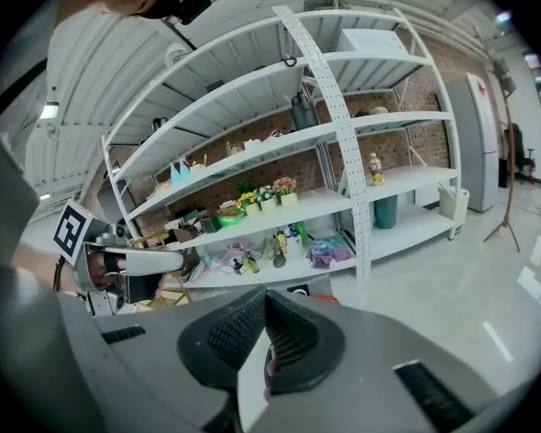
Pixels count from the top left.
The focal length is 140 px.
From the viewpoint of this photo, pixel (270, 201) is 1.05 m away.
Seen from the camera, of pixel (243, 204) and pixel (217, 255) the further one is pixel (217, 255).
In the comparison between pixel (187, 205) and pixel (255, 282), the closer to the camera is pixel (255, 282).
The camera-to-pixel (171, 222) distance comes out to 1.36 m.
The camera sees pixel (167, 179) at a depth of 1.52 m.
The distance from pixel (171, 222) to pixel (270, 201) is 1.16 m.
